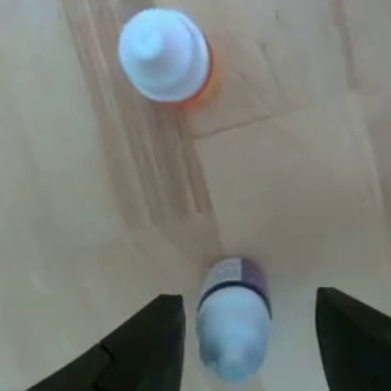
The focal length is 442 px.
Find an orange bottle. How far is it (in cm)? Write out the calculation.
Position in the image: (165, 56)
Edges: (165, 9), (165, 103)
Size in the image = 103 - 9 = 94 px
Real size ≈ 1.8 cm
Distance = focal length · real size / size in the image = 442 · 1.8 / 94 = 8.5 cm
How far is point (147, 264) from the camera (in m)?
0.132
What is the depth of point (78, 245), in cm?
13.3
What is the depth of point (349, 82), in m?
0.117
